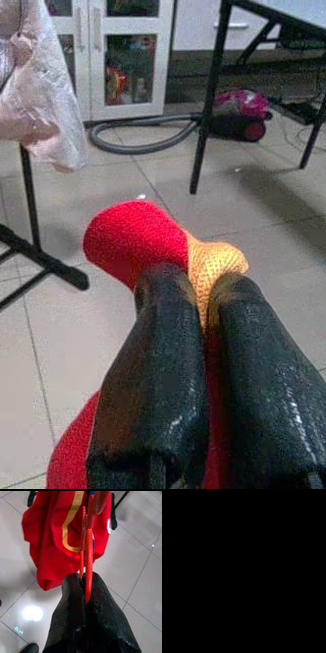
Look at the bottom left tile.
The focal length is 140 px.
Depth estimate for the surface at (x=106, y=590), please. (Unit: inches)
2.9 in
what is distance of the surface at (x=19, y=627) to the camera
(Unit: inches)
26.4 in
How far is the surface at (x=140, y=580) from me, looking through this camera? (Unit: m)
0.986 m
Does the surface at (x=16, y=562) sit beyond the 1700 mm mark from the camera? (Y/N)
N
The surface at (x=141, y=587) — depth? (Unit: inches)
38.2 in
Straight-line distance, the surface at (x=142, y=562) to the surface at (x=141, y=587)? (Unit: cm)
20.0 cm
